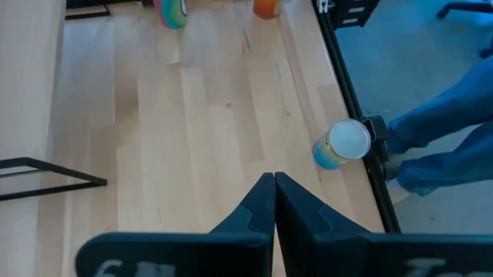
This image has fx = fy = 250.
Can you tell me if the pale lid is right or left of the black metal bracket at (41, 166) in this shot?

Right.

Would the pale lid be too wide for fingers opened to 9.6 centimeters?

No.

